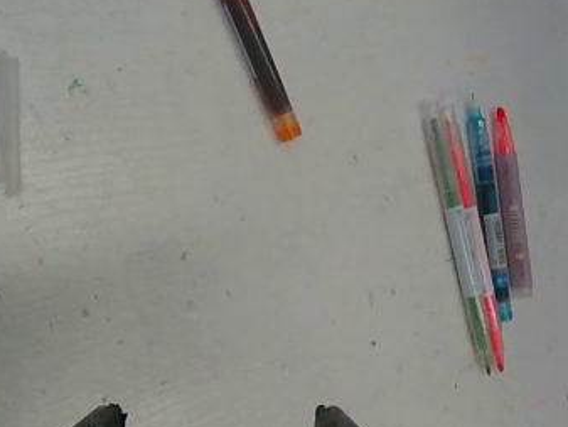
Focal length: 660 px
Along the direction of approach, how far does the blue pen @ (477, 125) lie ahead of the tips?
Looking down the gripper's axis, the fingertips are behind the blue pen @ (477, 125) by 22.0 centimeters.
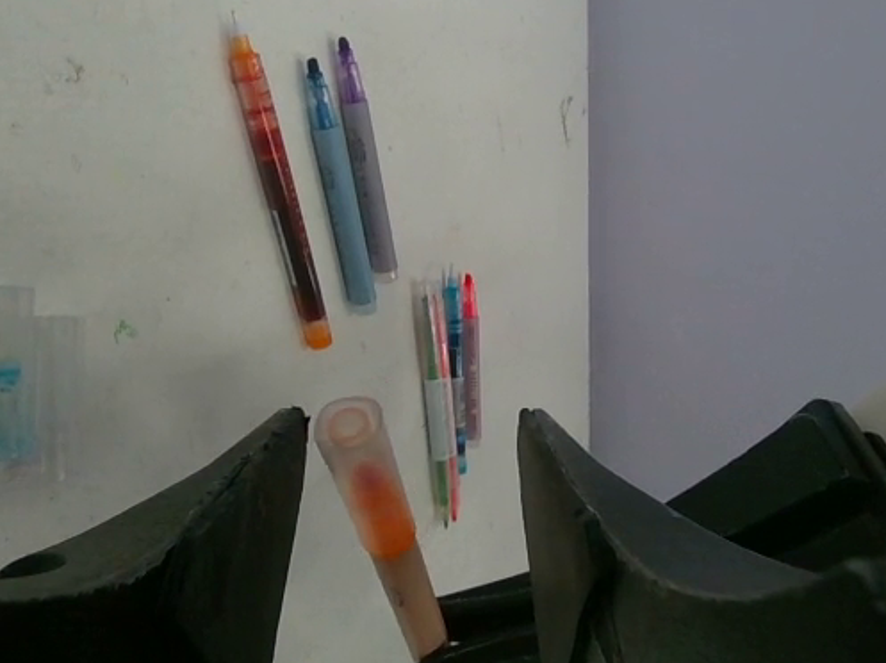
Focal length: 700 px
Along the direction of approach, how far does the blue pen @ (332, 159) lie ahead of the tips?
Looking down the gripper's axis, the fingertips are behind the blue pen @ (332, 159) by 13.9 centimeters.
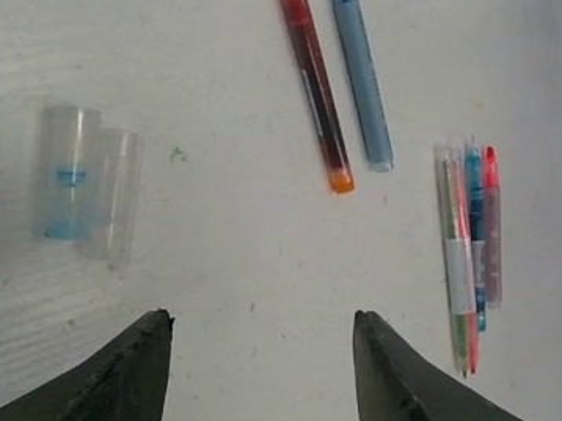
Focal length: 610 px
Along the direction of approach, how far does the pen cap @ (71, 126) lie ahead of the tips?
Looking down the gripper's axis, the fingertips are behind the pen cap @ (71, 126) by 5.7 centimeters.
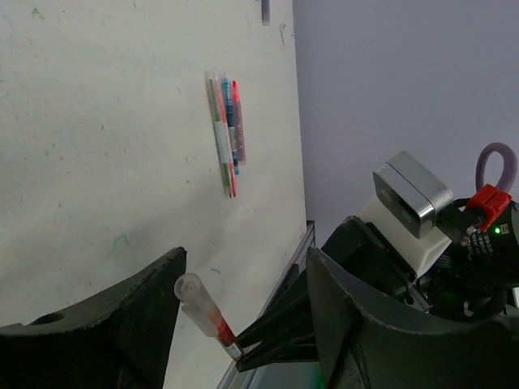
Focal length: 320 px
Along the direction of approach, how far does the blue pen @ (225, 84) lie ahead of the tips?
Looking down the gripper's axis, the fingertips are behind the blue pen @ (225, 84) by 26.7 centimeters.
